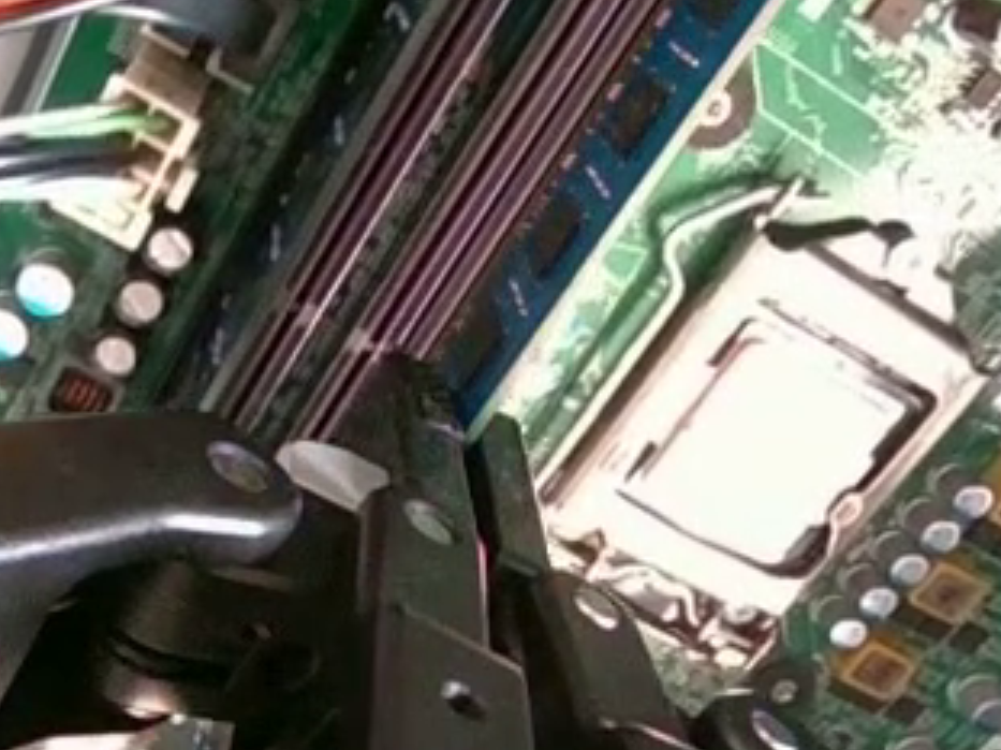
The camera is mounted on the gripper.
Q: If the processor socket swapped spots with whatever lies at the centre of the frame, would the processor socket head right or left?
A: Left
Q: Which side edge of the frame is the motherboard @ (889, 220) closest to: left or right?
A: Right
